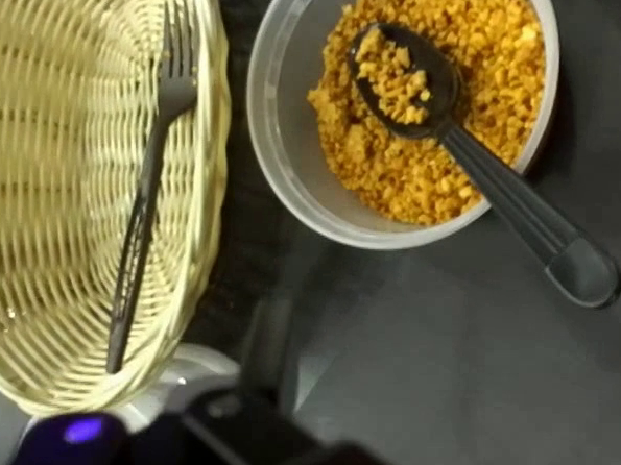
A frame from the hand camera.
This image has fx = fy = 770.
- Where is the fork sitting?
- The fork is lying inside the wicker basket.
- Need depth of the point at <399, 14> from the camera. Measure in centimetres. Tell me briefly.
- The estimated depth of the point at <399, 14> from the camera is 30.1 centimetres.
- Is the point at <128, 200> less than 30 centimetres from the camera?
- nope
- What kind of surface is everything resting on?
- A dark grey or black, smooth surface
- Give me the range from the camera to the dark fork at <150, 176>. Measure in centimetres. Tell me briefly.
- From the viewpoint of this photo, the dark fork at <150, 176> is 34.0 centimetres away.
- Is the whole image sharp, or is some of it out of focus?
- Gripper area at the bottom is blurry
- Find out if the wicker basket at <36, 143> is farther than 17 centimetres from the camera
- yep
